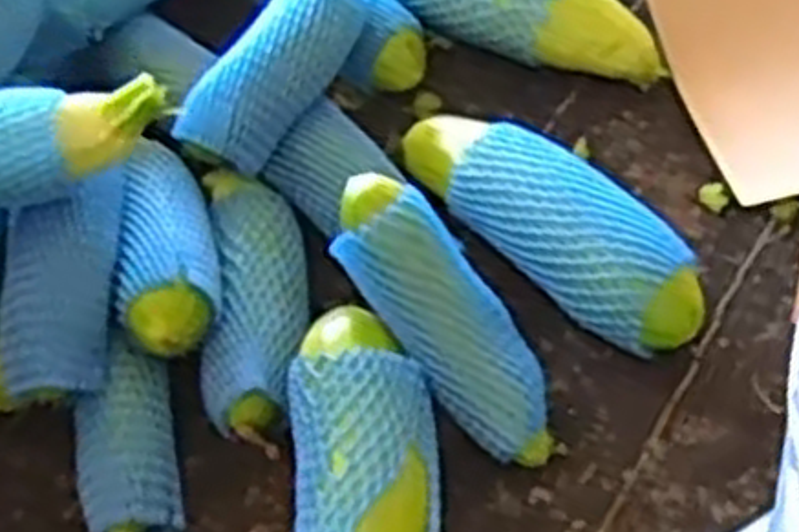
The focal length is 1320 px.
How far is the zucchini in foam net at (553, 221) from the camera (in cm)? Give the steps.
Edge pixels: (430, 116), (692, 342)
Real size ≈ 23.4 cm
Size in pixels = sqrt((692 - 430)^2 + (342 - 116)^2) = 346 px
Distance from the camera = focal length * real size / size in pixels = 1320 * 23.4 / 346 = 89.3 cm
